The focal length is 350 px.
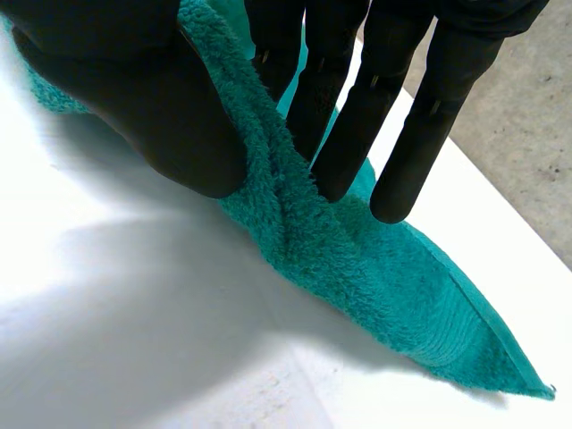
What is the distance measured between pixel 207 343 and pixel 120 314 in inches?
1.31

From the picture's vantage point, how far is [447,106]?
0.11 metres

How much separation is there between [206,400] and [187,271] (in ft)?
0.17

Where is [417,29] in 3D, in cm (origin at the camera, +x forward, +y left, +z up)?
(10.9, -4.2, 5.7)

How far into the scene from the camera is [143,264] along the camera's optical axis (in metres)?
0.14

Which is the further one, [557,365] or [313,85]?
[557,365]

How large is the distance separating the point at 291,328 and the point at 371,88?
10.6cm

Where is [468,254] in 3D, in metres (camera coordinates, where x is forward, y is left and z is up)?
(0.321, -0.170, -0.039)

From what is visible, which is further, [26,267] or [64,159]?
[64,159]

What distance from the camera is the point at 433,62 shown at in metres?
0.11

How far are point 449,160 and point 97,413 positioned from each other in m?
0.52

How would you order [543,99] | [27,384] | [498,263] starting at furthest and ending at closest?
[543,99]
[498,263]
[27,384]

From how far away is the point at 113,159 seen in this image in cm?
16.2

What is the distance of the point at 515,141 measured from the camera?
1.794ft

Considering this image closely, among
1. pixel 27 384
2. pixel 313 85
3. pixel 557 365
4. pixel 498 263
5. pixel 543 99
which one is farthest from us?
pixel 543 99

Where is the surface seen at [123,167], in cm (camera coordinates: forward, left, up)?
(16.2, 7.4, 2.0)

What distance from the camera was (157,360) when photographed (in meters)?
0.12

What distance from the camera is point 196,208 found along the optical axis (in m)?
0.17

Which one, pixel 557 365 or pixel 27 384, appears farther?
pixel 557 365

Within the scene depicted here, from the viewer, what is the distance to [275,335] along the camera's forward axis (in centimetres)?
15.1

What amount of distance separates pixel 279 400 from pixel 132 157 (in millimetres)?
126

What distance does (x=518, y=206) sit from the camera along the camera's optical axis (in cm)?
55.2

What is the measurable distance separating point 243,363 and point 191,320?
0.085ft
